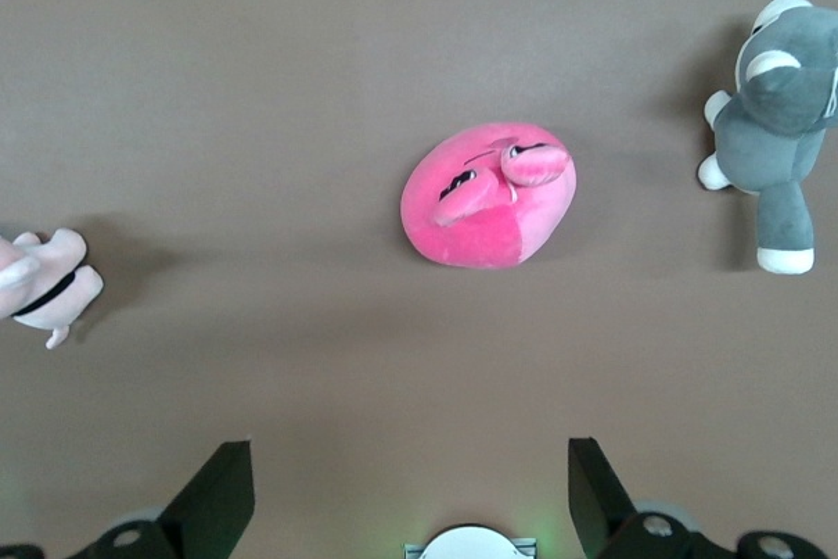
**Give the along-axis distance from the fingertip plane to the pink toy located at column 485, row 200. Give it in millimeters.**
333

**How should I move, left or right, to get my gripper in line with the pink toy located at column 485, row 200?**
right

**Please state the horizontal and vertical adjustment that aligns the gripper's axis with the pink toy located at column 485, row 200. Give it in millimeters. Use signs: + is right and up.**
[49, 68]

